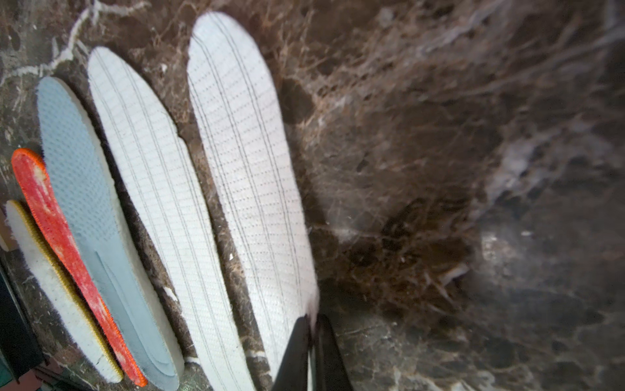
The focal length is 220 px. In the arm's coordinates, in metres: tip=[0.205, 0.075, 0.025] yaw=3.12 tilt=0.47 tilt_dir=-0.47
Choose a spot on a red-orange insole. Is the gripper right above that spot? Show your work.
Red-orange insole: pixel (70, 254)
Where the gripper would land: (324, 300)
Error right in the picture ≈ -0.262 m
Error up in the picture ≈ -0.032 m (measured parallel to the ground, though from here the point appears above the landing spot)
Picture right, in the arm's axes = (cos(yaw), sin(yaw)) = (cos(3.12), sin(3.12)) = (-1.000, 0.022)
Picture up, in the arm's axes = (-sin(yaw), cos(yaw)) = (-0.022, -1.000)
Move = error right × picture right + error up × picture up = -0.262 × (-1.000, 0.022) + (-0.032) × (-0.022, -1.000) = (0.263, 0.026) m
Goal = tip + move = (0.205, 0.075) + (0.263, 0.026) = (0.468, 0.101) m
Length of the move = √(0.263² + 0.026²) = 0.264 m
Lined up (within 0.02 m)? 0.264 ≥ 0.02, so no
